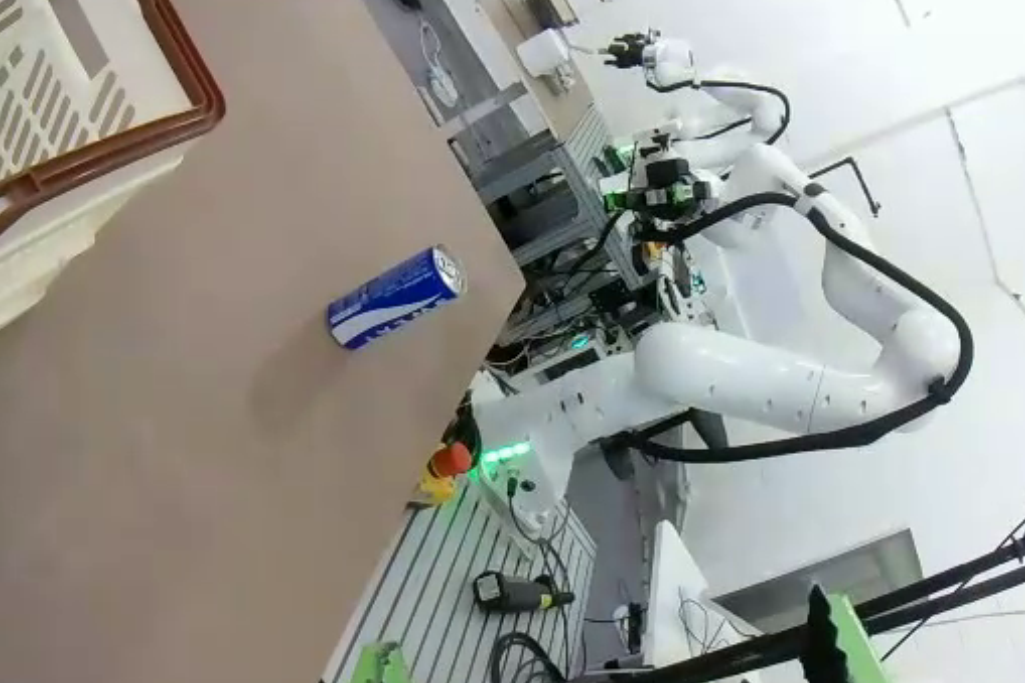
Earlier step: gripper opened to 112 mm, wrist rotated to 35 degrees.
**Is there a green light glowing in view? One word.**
Yes

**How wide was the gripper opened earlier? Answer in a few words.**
112 mm

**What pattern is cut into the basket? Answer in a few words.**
Rows of slanted slots

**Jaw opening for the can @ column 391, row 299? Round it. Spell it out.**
two inches

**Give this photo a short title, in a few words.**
Tabletop beside white robot arms

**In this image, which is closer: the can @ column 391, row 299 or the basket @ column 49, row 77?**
the basket

